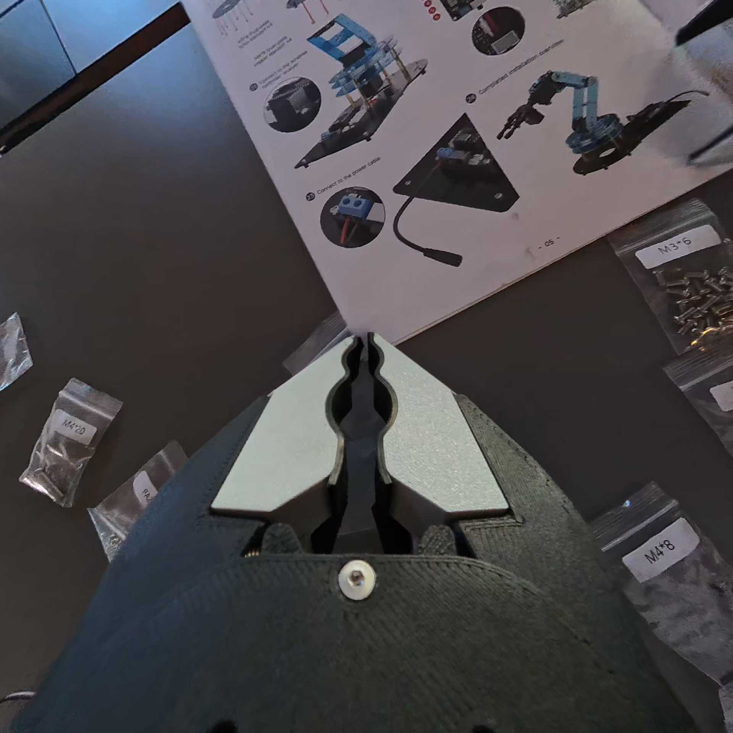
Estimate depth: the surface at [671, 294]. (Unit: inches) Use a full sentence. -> The range from the camera to the surface at [671, 294] is 5.3 in.
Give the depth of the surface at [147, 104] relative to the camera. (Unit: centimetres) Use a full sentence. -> From where the picture was taken, the surface at [147, 104] is about 19.7 cm away.
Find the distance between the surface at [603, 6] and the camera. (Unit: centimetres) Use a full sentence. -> The distance between the lens and the surface at [603, 6] is 15.4 cm.
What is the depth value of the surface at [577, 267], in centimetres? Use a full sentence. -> The surface at [577, 267] has a depth from the camera of 14.4 cm.
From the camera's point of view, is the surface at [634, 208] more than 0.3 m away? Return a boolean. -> False
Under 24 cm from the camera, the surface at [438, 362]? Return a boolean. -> True
